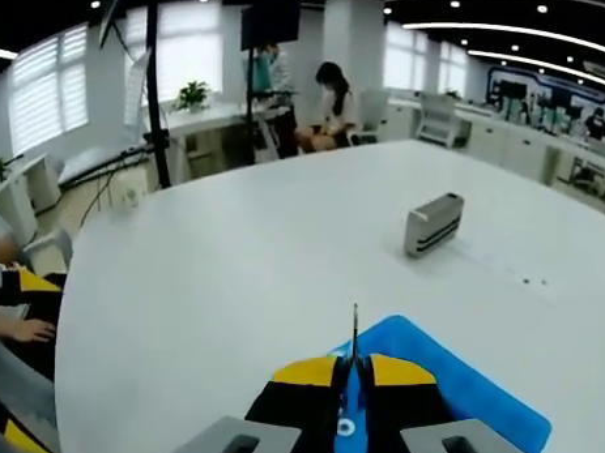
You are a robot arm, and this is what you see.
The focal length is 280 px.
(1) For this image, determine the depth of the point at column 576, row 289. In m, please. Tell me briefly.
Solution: About 0.250 m from the camera.
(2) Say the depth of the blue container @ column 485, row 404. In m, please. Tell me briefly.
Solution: 0.141 m.
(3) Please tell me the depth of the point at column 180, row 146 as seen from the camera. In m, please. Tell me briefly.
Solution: It's 1.896 m away.
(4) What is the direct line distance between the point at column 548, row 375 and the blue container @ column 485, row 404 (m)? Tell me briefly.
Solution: Best guess: 0.113 m.
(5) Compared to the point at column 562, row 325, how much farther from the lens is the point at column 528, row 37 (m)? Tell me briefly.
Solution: About 2.690 m.
